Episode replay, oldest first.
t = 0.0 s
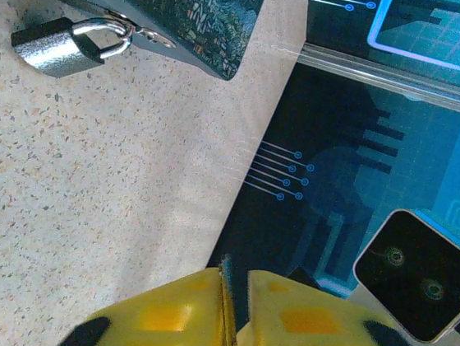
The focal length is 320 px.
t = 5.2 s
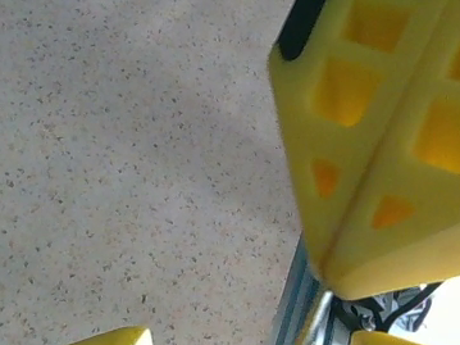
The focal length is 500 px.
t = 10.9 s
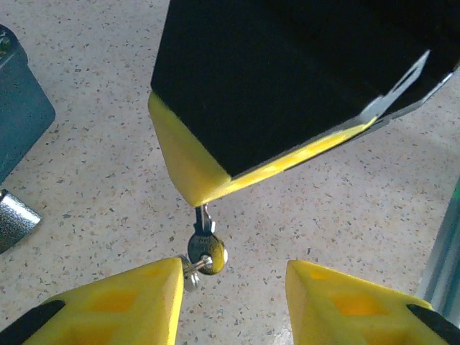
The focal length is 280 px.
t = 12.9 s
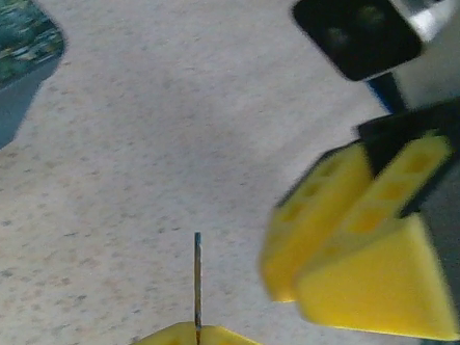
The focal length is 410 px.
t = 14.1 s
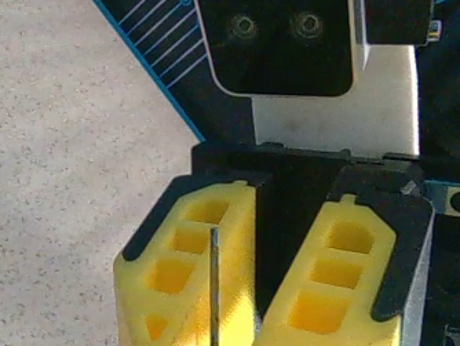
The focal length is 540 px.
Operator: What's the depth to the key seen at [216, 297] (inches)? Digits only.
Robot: 4.6
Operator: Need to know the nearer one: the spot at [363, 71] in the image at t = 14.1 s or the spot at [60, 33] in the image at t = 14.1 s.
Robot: spot at [363, 71] in the image at t = 14.1 s
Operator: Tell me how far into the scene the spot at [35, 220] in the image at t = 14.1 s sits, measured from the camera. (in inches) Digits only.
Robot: 15.2
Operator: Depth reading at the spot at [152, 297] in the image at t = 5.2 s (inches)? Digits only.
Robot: 11.4
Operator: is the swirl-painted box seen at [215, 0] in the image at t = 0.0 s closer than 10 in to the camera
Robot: Yes
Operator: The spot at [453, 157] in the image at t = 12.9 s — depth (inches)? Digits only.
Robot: 4.4
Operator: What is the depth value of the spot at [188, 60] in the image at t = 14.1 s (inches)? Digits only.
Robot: 28.9
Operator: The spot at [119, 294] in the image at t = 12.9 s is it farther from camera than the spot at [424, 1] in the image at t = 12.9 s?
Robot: Yes
